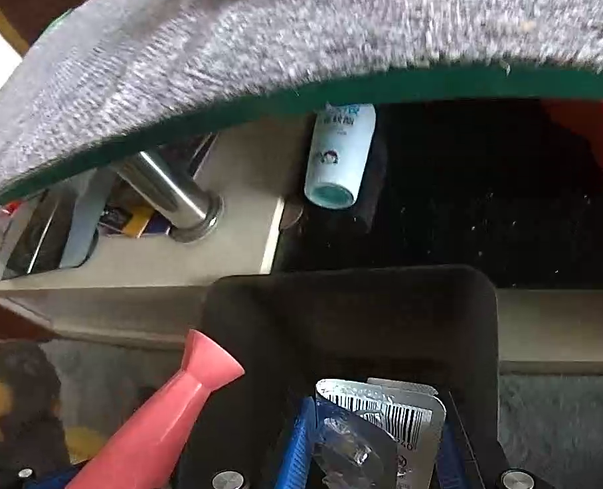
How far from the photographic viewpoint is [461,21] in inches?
3.79

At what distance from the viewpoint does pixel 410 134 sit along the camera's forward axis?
31.2 cm

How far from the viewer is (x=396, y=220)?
0.28 meters

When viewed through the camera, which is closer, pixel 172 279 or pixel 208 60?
pixel 208 60

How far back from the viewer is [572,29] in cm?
8.1

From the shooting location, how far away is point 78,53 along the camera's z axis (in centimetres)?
26.7

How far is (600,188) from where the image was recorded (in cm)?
23.0

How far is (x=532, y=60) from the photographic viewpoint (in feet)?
0.26

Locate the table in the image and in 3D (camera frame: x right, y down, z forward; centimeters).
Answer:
[435,2], at (3.7, -7.7, 10.6)

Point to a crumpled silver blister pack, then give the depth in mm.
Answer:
(388, 439), 97 mm

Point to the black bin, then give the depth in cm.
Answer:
[349,326], 22.8 cm

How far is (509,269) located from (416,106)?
0.552 feet

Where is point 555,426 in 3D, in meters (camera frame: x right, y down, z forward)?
(0.256, 0.181, 0.327)

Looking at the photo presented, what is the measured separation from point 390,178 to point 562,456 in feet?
1.07

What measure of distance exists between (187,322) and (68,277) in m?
0.14

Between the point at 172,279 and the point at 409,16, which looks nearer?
the point at 409,16

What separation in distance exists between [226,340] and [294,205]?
117 millimetres

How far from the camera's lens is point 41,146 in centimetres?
17.7

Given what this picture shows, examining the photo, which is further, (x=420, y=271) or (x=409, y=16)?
(x=420, y=271)

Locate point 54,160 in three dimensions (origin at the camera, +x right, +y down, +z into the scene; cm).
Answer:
(-11.2, -4.1, 15.8)
